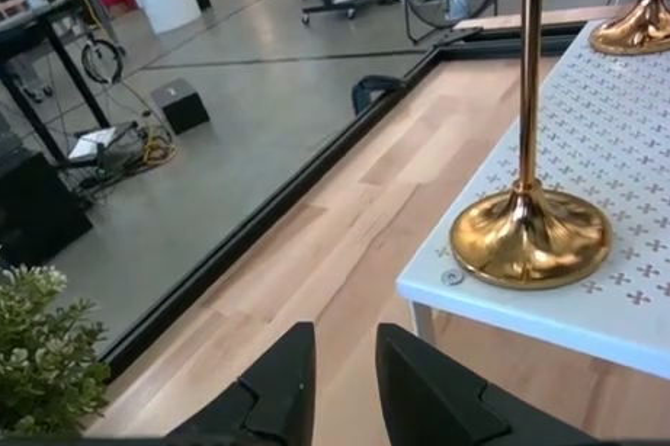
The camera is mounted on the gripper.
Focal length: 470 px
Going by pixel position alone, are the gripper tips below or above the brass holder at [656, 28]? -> Below
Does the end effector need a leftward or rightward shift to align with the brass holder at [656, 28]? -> Right
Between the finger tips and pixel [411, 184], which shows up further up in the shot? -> Pixel [411, 184]
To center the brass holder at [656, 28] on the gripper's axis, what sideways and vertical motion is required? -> 227 millimetres right, then 95 millimetres up
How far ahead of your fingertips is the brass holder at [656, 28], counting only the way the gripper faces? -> 253 millimetres
